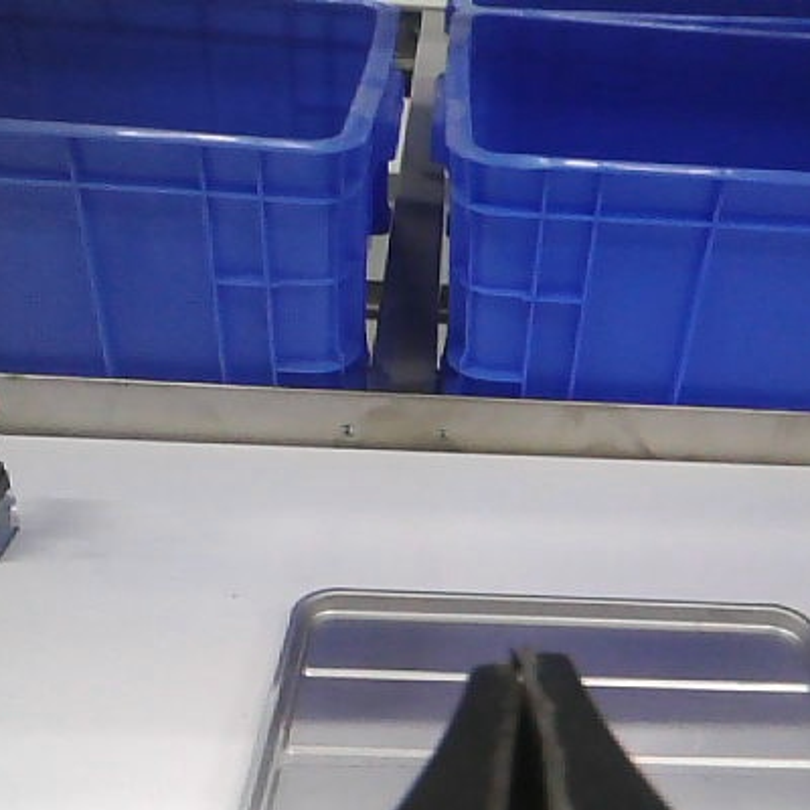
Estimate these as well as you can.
The remaining forward travel before the fingers are even with the shallow silver-grey metal tray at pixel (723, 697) is 26.5 cm.
To bring the tool in line with the shallow silver-grey metal tray, nudge it right.
